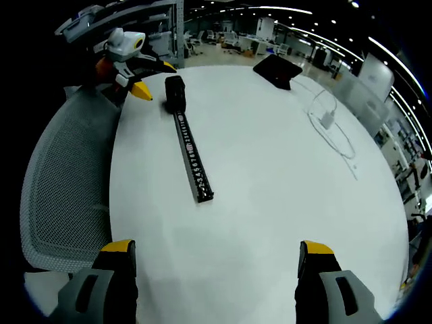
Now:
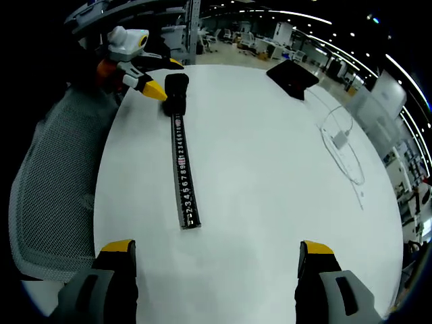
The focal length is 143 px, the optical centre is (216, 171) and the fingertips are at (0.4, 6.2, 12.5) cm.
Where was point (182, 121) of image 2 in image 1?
[184, 116]
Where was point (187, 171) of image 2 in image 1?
[197, 159]
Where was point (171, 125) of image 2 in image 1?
[175, 120]
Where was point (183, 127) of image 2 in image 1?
[186, 121]
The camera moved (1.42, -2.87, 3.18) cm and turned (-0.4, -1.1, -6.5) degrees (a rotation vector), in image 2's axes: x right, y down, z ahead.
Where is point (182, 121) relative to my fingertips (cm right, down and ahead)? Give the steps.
Same point in image 1: (184, 116)
Lens distortion: small
With the camera's turn undone = (184, 116) rotated by (0.4, 1.1, 6.5) degrees = (193, 112)
Shift in x = 193 − 182 = 11 px
Pixels from centre = 193 − 216 = -23 px
Depth = (focal length × move right − pixels from centre × move ahead) / shift = (143 × 1.42 − (-23) × 3.18) / 11 = (203.06 − (-73.14)) / 11 = 276.2 / 11 = 25.1 cm
Right of the camera ≈ -6.4 cm
Down from the camera ≈ -9.4 cm
From the fingertips = (right, down, depth) − fingertips = (-6.4, -9.4, 25.1) − (0.4, 6.2, 12.5) = (-6.8, -15.6, 12.6) cm
Would closing now pinch that exact spot? no
